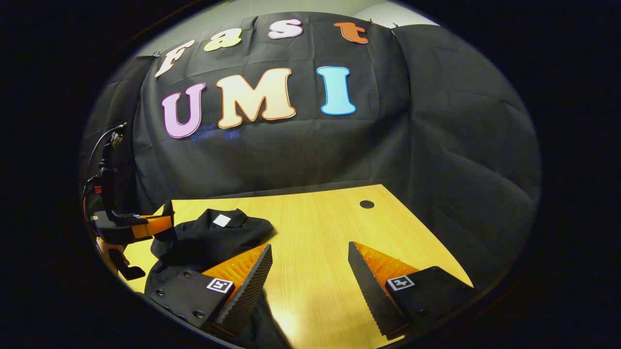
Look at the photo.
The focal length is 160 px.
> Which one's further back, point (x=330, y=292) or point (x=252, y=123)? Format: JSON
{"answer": "point (x=252, y=123)"}
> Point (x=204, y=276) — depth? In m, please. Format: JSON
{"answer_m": 0.070}
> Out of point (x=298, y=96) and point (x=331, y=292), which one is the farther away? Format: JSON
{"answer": "point (x=298, y=96)"}
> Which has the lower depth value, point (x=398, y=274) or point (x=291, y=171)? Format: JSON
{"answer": "point (x=398, y=274)"}
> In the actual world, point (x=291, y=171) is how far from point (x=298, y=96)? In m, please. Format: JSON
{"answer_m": 0.392}
